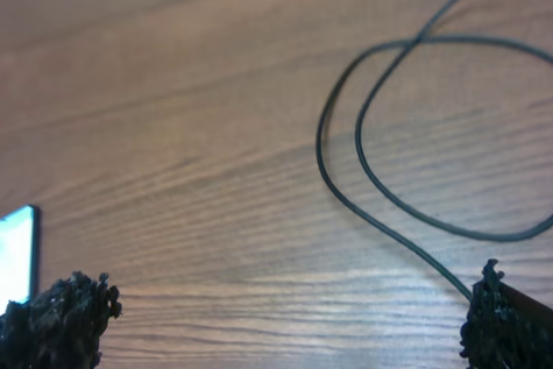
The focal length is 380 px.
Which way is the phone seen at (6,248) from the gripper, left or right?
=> left
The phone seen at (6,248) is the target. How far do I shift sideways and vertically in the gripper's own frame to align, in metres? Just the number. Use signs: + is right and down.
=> (-0.294, 0.173)
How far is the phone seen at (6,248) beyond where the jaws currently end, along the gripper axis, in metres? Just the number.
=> 0.237
